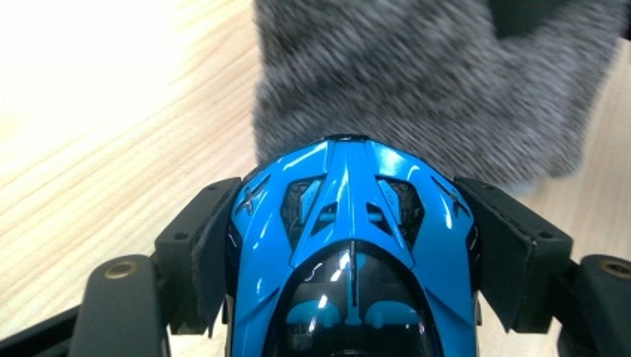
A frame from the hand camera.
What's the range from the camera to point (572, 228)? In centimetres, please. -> ~20.5 centimetres
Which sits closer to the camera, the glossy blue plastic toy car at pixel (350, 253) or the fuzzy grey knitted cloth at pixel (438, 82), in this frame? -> the glossy blue plastic toy car
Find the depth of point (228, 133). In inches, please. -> ~7.8 inches
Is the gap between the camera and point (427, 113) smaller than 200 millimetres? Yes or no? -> yes
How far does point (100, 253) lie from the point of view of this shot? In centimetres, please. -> ~15.4 centimetres
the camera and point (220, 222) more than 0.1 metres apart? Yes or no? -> no
